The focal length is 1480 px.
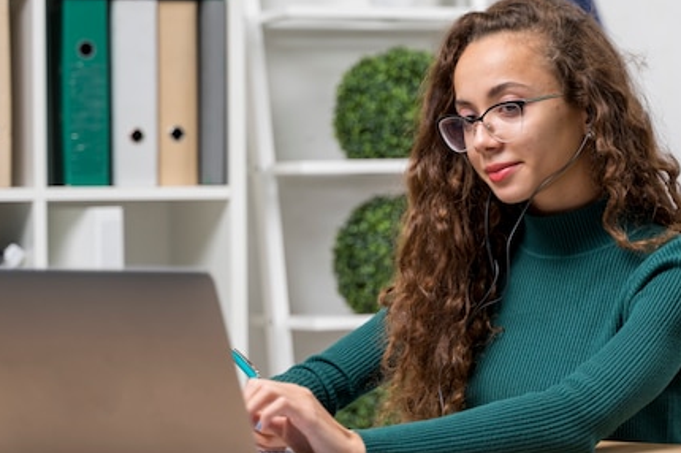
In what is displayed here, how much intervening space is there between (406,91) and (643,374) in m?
1.39

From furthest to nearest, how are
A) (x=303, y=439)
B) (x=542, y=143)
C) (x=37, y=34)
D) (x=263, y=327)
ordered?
(x=263, y=327) → (x=37, y=34) → (x=542, y=143) → (x=303, y=439)

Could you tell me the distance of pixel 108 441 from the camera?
1.15 metres

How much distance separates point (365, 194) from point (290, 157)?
0.56 feet

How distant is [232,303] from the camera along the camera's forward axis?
2642 mm

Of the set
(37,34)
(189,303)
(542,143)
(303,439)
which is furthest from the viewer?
(37,34)

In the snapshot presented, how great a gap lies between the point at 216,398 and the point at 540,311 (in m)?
0.78

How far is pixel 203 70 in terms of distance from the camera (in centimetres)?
261

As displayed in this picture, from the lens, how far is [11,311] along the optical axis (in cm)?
114

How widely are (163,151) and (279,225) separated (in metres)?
0.38

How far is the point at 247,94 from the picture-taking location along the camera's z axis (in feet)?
9.74

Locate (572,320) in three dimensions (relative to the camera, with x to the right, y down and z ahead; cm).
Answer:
(27, 11, 175)

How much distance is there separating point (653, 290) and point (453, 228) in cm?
37

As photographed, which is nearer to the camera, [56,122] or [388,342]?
[388,342]

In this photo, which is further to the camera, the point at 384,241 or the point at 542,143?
the point at 384,241

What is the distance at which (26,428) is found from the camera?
3.90 ft

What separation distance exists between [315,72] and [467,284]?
1.27 metres

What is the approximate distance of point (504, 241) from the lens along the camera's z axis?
75.0 inches

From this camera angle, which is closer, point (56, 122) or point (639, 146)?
point (639, 146)

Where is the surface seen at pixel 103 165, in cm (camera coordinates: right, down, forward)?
(-41, -10, 255)

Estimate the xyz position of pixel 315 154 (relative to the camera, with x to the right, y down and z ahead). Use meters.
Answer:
(-0.05, -0.15, 3.07)

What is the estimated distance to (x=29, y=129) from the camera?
8.20ft

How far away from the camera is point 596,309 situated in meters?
1.74
